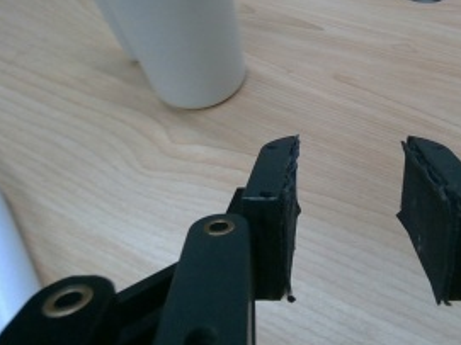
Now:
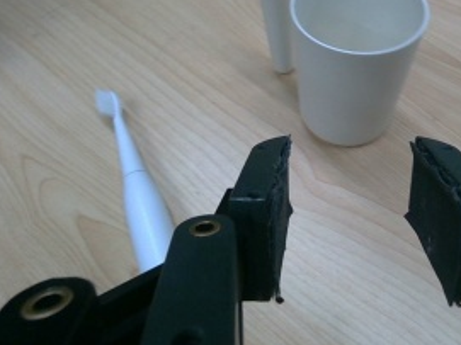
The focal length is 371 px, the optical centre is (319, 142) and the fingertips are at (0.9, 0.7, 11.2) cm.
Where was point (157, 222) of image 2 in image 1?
out of view
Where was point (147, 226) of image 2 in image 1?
out of view
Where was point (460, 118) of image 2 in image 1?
[312, 66]
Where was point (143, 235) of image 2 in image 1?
out of view
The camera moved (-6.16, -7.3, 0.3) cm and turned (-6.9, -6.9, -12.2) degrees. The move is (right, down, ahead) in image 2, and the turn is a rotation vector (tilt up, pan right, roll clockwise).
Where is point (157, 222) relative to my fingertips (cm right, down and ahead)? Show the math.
In image 1: out of view, so can't triangulate
Depth by eye ≈ 21.8 cm
Right of the camera = (x − centre x) × depth / focal length = (157 − 319) × 21.8 / 371 = -9.5 cm
Down from the camera = (y − centre y) × depth / focal length = (222 − 142) × 21.8 / 371 = 4.7 cm
From the fingertips = (right, down, depth) − fingertips = (-9.5, 4.7, 21.8) − (0.9, 0.7, 11.2) = (-10.4, 4.0, 10.6) cm
Between the fingers? no
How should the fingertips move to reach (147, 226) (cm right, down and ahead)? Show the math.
In image 1: out of view, so can't triangulate
Depth by eye ≈ 21.5 cm
Right of the camera = (x − centre x) × depth / focal length = (147 − 319) × 21.5 / 371 = -10.0 cm
Down from the camera = (y − centre y) × depth / focal length = (226 − 142) × 21.5 / 371 = 4.9 cm
From the fingertips = (right, down, depth) − fingertips = (-10.0, 4.9, 21.5) − (0.9, 0.7, 11.2) = (-10.9, 4.2, 10.3) cm
Between the fingers? no
